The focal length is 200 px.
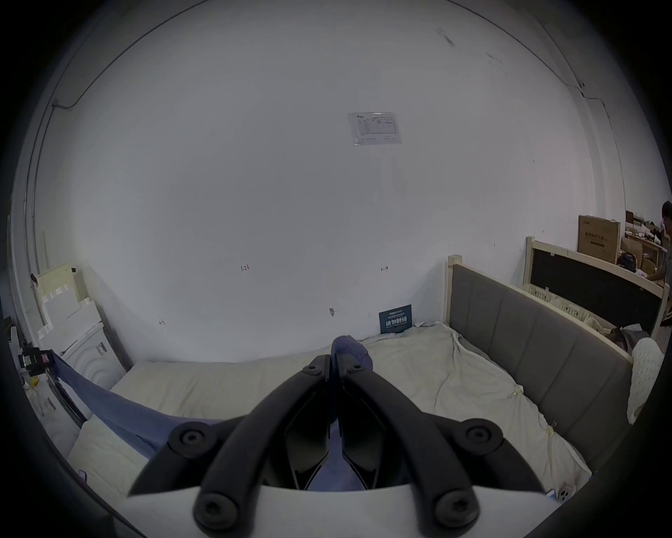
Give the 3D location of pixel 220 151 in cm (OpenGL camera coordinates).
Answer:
(-48.6, 49.9, -65.2)

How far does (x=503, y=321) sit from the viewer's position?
0.51m

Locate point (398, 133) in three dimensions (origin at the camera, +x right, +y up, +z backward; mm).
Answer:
(277, 603, -723)

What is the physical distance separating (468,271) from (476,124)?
2.753ft

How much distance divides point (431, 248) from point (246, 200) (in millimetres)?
850

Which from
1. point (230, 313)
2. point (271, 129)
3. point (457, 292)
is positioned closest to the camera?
point (271, 129)

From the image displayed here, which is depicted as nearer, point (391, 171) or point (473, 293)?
point (473, 293)

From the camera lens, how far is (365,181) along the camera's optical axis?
0.77 meters

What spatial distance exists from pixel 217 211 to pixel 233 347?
66.7 centimetres

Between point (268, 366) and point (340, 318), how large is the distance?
412 mm

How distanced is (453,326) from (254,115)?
1307 mm

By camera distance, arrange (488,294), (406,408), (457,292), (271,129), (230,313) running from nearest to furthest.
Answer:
(406,408), (488,294), (271,129), (457,292), (230,313)

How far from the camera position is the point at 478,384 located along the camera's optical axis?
0.48m

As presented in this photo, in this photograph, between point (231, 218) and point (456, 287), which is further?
point (456, 287)

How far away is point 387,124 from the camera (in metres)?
0.71

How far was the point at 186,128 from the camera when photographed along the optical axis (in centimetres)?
58.3

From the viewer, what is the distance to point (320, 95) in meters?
0.64

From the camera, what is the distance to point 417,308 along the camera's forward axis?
955mm

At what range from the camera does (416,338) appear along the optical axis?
2.684 ft

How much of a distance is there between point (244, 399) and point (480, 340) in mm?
961

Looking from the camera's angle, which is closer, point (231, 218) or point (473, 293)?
point (473, 293)

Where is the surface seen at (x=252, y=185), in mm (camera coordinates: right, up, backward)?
(-340, 342, -716)

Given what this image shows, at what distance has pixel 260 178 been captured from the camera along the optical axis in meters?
0.71
